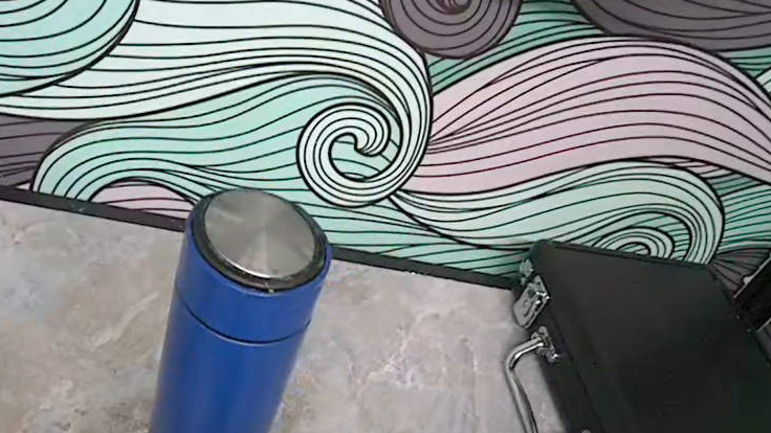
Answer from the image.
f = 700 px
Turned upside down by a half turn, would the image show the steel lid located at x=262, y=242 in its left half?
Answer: no
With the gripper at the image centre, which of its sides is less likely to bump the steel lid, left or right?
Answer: right
